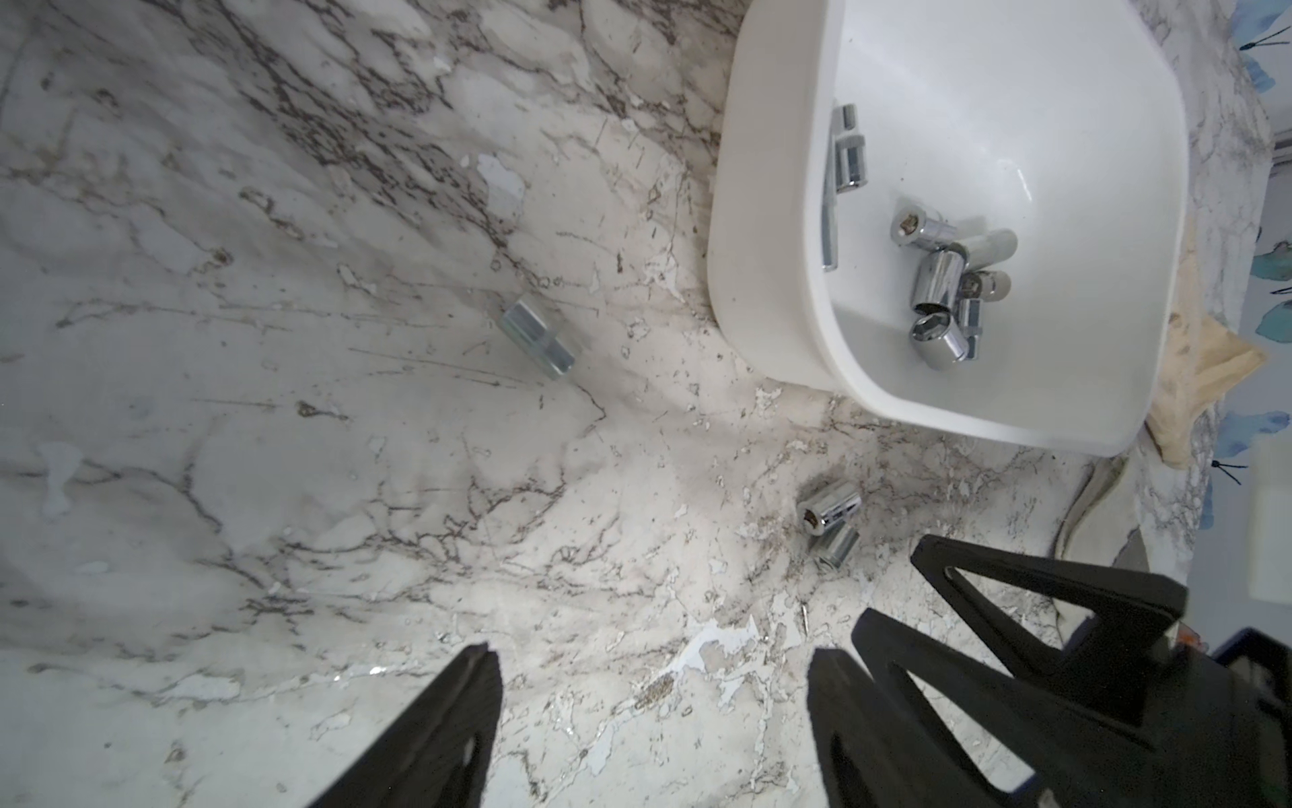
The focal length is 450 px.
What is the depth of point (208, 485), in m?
0.114
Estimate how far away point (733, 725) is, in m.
0.203
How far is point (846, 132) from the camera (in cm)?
19.2
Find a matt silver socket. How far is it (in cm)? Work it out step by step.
Position in the image: (823, 512)
Endpoints: (801, 525), (858, 491)
Size in pixels = √((858 − 801)² + (525 − 491)²) = 66 px
Physical size ≈ 3.0 cm
Depth = focal length × physical size ÷ size in pixels = 450 × 3.0 ÷ 66 = 20.5 cm
